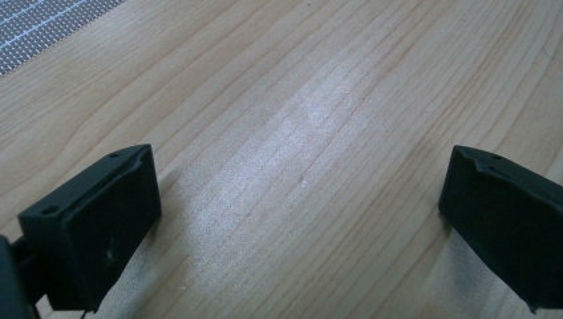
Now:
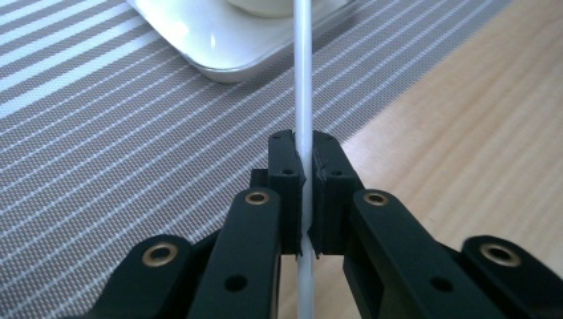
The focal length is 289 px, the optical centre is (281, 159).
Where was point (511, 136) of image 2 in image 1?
out of view
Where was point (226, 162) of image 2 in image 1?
out of view
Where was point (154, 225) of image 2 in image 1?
out of view
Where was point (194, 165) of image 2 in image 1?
out of view
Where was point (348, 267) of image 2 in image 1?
on the gripper
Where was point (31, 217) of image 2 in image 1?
out of view
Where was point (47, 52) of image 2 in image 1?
out of view
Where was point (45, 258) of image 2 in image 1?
out of view
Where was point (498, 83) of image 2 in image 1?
out of view
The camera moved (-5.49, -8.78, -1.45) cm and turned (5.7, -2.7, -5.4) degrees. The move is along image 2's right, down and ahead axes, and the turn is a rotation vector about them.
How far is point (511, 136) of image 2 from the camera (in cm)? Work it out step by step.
In image 1: out of view, so can't triangulate
Estimated depth ≈ 17.7 cm
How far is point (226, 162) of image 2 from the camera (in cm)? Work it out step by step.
In image 1: out of view, so can't triangulate
Estimated depth ≈ 16.5 cm
